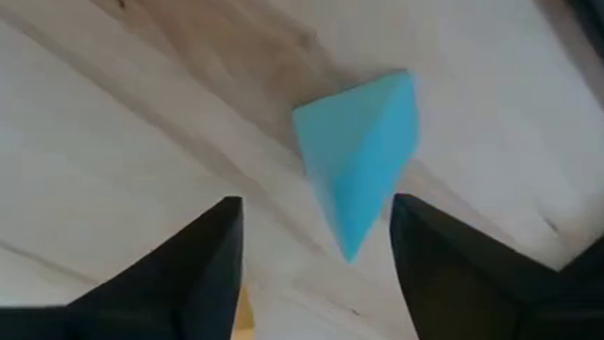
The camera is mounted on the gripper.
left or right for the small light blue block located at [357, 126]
right

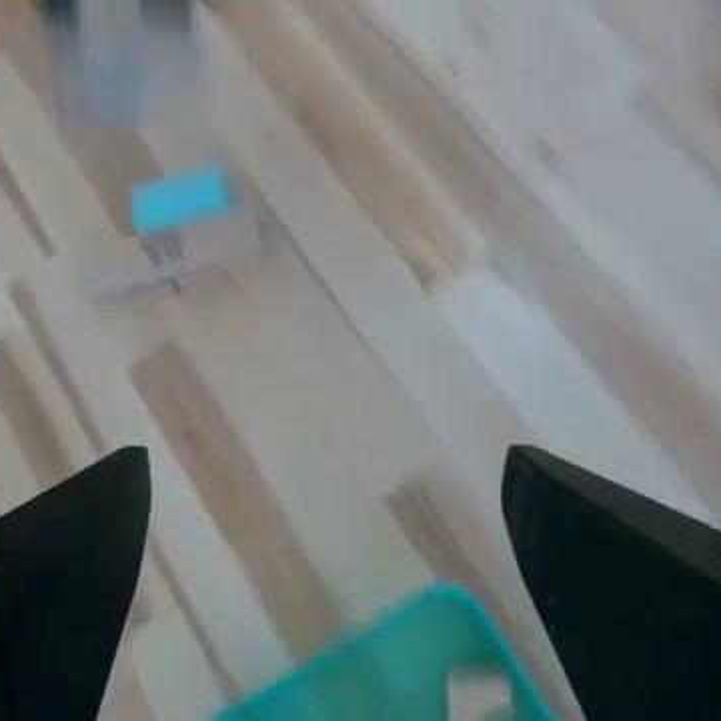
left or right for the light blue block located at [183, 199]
left

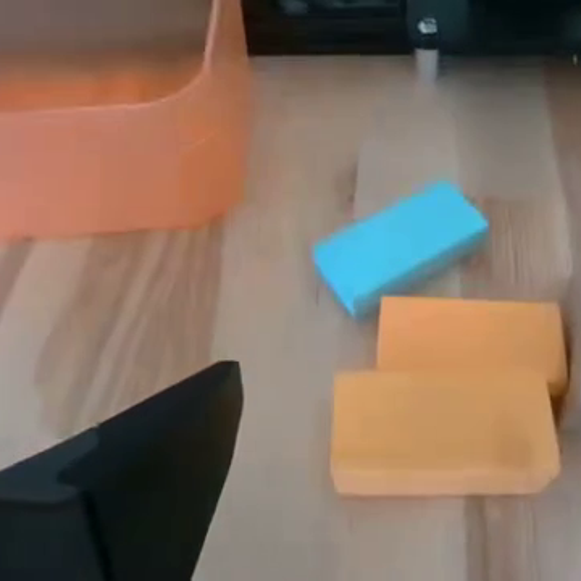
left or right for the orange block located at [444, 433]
right

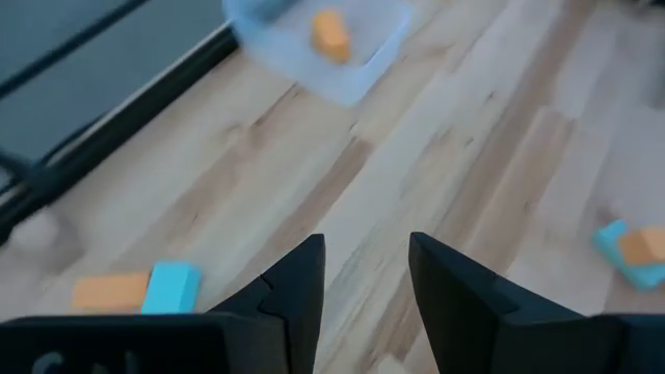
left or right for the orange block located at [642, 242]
right

